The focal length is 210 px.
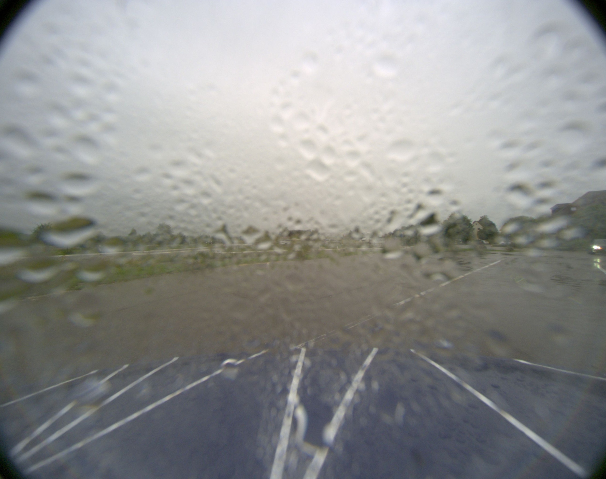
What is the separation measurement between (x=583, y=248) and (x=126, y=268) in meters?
56.7

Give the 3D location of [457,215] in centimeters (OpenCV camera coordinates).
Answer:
(2233, -376, 3097)

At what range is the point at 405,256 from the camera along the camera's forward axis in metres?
16.7

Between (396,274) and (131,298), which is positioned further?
(396,274)

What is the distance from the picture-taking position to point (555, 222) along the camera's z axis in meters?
48.2

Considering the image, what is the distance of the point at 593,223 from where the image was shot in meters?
34.3

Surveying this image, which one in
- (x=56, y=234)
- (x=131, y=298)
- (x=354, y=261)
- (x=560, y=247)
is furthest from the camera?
(x=56, y=234)

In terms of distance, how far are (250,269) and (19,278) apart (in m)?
7.46

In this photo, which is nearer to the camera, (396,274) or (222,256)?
(396,274)

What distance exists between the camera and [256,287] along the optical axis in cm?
701

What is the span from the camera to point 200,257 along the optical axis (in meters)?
23.1

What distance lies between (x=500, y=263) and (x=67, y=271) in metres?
21.1

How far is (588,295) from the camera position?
586 cm

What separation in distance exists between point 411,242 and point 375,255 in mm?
50086

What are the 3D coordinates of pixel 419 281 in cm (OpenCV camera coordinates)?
(425, 147, 783)

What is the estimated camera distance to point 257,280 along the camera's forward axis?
315 inches

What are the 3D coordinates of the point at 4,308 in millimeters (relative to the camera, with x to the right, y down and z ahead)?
(-6623, 1479, 4705)

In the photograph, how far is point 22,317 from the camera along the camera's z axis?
4.28m

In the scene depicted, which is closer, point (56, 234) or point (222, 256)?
point (222, 256)

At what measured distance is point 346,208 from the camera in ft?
106

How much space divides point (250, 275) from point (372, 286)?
5041 mm

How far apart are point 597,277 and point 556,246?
44.3 meters

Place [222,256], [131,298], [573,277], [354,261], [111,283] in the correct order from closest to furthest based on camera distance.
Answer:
[131,298] → [111,283] → [573,277] → [354,261] → [222,256]
